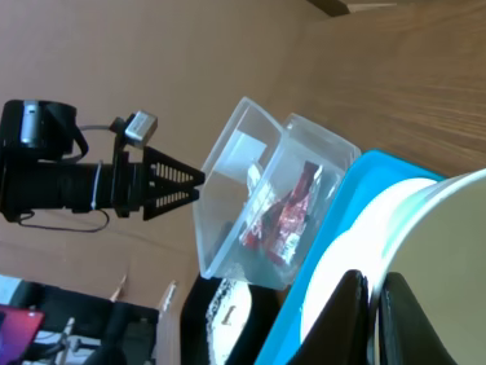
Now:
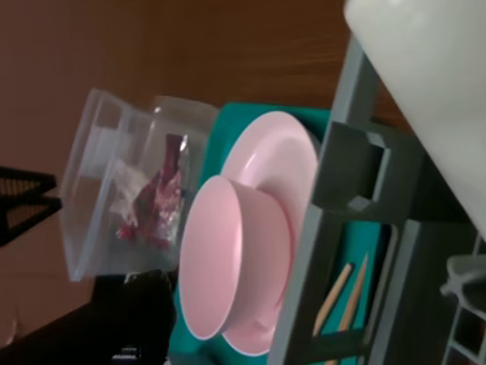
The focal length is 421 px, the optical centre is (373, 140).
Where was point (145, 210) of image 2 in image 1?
[270, 224]
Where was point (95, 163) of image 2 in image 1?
[228, 163]
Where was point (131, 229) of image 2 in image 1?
[254, 240]
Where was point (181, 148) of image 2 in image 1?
[315, 176]
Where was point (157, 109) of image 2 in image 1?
[289, 126]
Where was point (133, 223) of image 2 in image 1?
[258, 234]
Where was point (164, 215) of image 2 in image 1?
[284, 234]
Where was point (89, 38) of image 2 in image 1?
[243, 45]
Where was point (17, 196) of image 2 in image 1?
[175, 185]
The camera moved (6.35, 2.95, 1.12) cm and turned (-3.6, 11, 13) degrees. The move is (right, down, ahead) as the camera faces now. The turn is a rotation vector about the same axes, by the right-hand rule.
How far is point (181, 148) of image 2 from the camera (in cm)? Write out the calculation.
In image 1: (315, 176)
Lens distortion: small
With the camera's turn undone = (315, 176) rotated by (3.6, -11, -13) degrees = (238, 173)
Shift in x = 238 - 181 = 57 px
Pixels from centre = 238 - 373 = -135 px
Depth = (focal length · move right - pixels from centre · move ahead) / shift = (421 · 6.35 - (-135) · 1.12) / 57 = (2673.35 - (-151.2)) / 57 = 2824.55 / 57 = 49.6 cm
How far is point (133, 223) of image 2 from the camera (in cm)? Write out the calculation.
In image 1: (258, 234)
Lens distortion: small
With the camera's turn undone = (258, 234) rotated by (3.6, -11, -13) degrees = (192, 246)
Shift in x = 192 - 133 = 59 px
Pixels from centre = 192 - 373 = -181 px
Depth = (focal length · move right - pixels from centre · move ahead) / shift = (421 · 6.35 - (-181) · 1.12) / 59 = (2673.35 - (-202.72)) / 59 = 2876.07 / 59 = 48.7 cm
